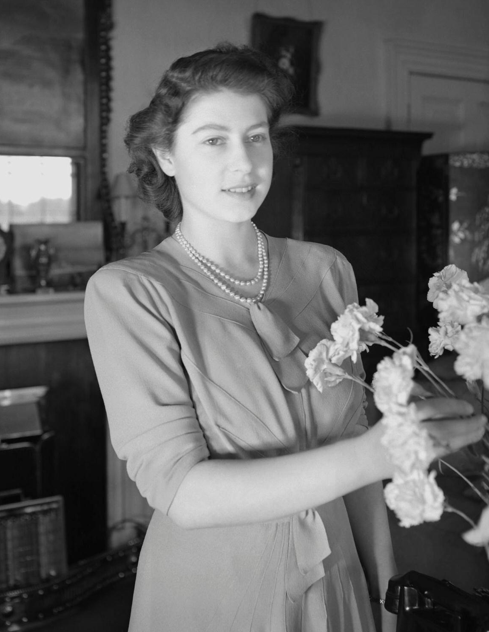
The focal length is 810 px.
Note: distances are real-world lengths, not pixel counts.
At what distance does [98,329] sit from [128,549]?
3.13 metres

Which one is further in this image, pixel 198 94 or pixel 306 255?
pixel 306 255

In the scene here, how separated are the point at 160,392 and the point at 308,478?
268 mm

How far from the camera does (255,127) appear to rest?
130 centimetres

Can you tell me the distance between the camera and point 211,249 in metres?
1.41

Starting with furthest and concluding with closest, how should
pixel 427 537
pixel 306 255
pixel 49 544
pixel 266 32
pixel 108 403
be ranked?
pixel 266 32, pixel 49 544, pixel 427 537, pixel 306 255, pixel 108 403

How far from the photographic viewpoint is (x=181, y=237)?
4.67ft

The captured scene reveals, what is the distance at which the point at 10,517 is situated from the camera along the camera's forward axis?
3672mm

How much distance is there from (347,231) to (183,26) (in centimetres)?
148

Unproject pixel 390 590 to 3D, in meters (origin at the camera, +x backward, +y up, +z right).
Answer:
(-1.20, -0.41, 0.22)

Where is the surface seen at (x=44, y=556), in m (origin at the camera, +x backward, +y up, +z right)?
(-3.77, -1.12, -0.93)

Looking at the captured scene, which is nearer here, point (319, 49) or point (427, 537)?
point (427, 537)

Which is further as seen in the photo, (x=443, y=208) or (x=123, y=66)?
(x=443, y=208)

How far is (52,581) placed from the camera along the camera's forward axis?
3700 millimetres

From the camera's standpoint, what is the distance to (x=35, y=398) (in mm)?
3916

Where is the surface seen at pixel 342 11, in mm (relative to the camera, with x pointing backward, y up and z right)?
(-5121, 1926, 621)

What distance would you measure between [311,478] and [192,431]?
206 millimetres

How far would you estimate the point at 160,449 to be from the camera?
1135 mm

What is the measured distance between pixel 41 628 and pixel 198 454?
9.62 feet

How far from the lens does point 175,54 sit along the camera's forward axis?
446 cm

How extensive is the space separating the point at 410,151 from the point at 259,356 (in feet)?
13.1

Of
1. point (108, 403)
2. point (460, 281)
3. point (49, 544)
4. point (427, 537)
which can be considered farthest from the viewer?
point (49, 544)

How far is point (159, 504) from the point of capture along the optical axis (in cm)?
113
